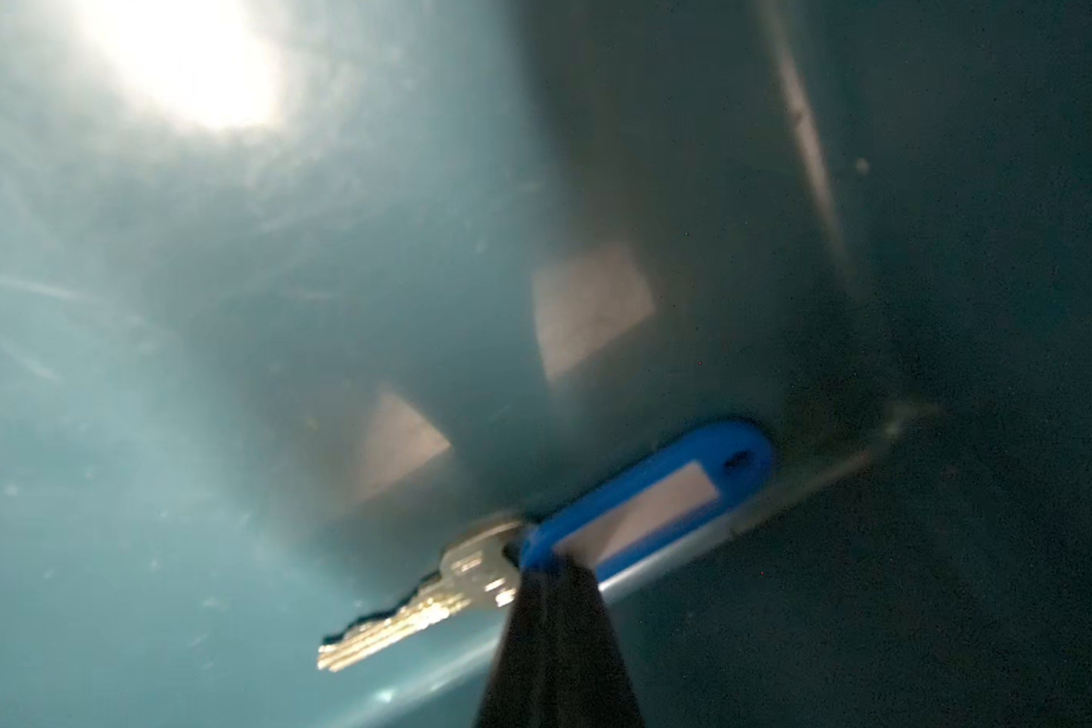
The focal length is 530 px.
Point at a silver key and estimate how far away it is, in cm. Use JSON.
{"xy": [473, 580], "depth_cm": 9.8}
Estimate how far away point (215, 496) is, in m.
0.078
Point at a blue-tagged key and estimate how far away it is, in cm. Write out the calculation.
Position in the image: (687, 485)
Edges: (568, 557), (765, 437)
Span in the image = √((765 − 568)² + (557 − 437)²) = 231 px
True span ≈ 4.0 cm
Depth = focal length × true span ÷ span in the image = 530 × 4.0 ÷ 231 = 9.2 cm
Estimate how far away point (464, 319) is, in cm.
7.2
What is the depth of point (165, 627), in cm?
8.9
